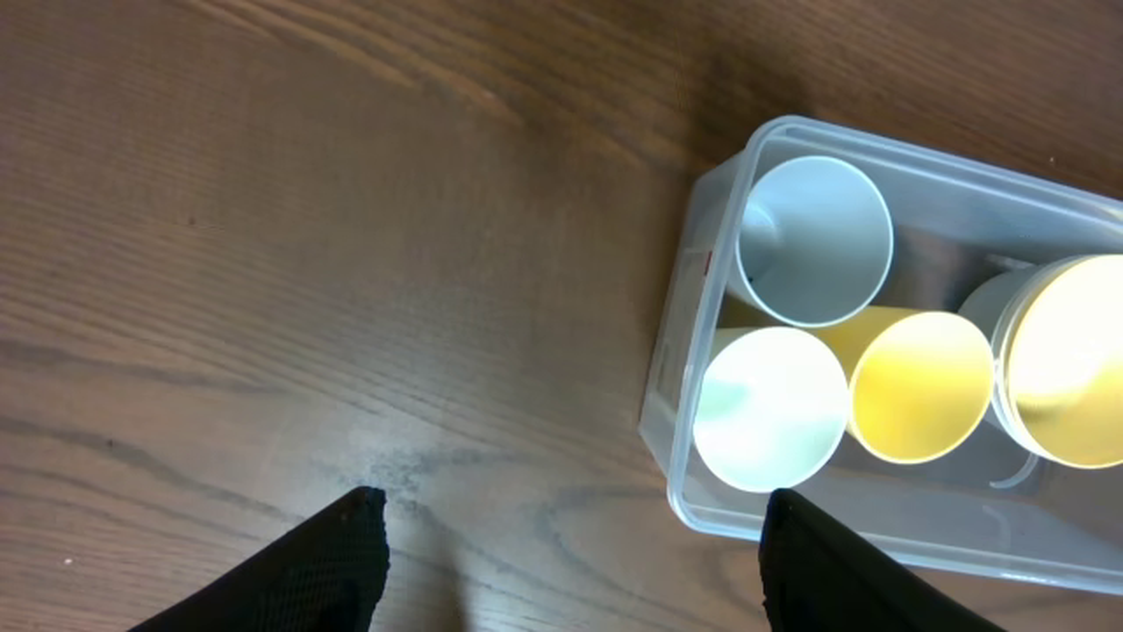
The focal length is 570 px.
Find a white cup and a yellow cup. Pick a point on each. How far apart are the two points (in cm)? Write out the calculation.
White cup: pixel (774, 401), depth ≈ 26.6 cm
Yellow cup: pixel (915, 353), depth ≈ 28.1 cm
Gap in the image plane ≈ 7.9 cm
Depth gap = 28.1 − 26.6 = 1.5 cm
Straight-line distance = √(gap in the image plane² + depth gap²) = √(7.9² + 1.5²) = 8.0 cm
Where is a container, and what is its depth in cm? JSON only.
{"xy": [988, 220], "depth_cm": 31.1}
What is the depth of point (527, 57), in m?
0.316
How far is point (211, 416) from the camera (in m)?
0.310
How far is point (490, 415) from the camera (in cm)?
33.3
